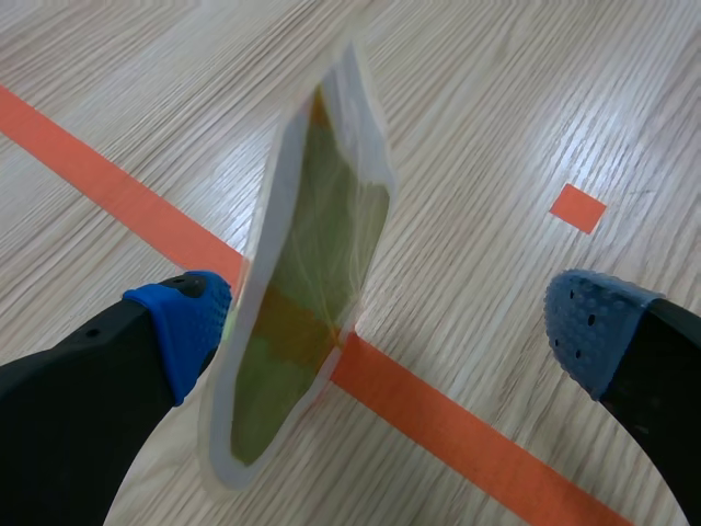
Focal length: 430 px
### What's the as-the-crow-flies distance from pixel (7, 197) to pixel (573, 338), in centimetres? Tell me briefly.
Pixel (7, 197) and pixel (573, 338) are 24.2 centimetres apart.

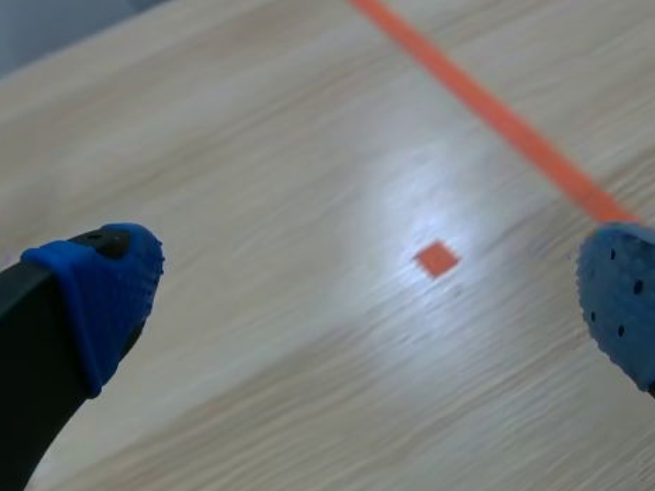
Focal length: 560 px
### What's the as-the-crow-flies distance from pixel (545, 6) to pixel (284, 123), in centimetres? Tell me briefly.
Pixel (545, 6) and pixel (284, 123) are 23.6 centimetres apart.

